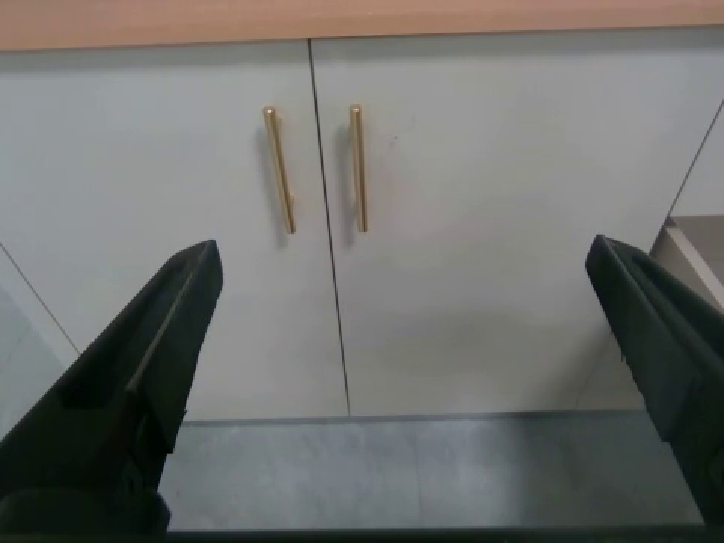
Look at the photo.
- the spot at (296, 178) distance from the spot at (340, 311) (meters): 0.210
- distance the spot at (631, 489) to the spot at (14, 408) (meters): 0.988
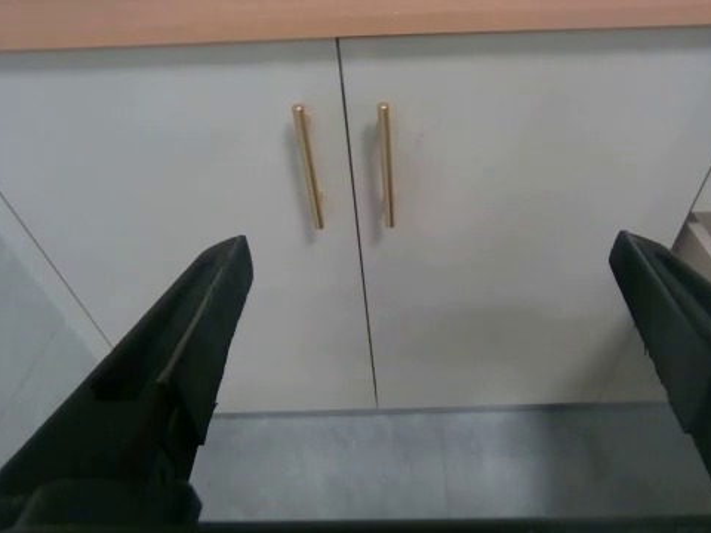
- the spot at (471, 225) distance from the spot at (439, 406) (meters): 0.441
- distance the spot at (200, 160) to the spot at (342, 249) (meters): 0.196
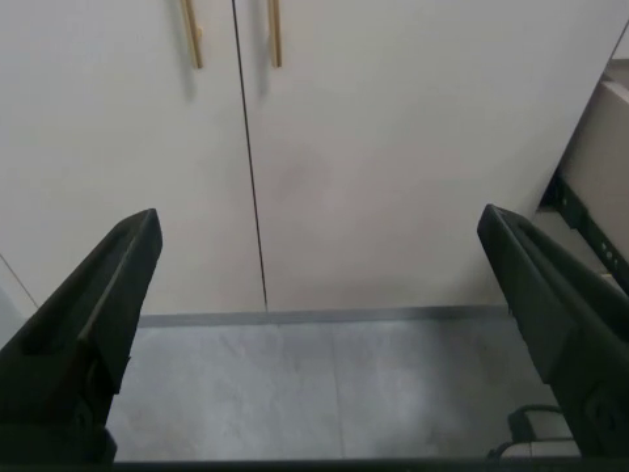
- the spot at (527, 71) distance from the spot at (591, 97) (meters): 0.116
- distance the spot at (426, 446) to the spot at (526, 63) (meters): 0.563
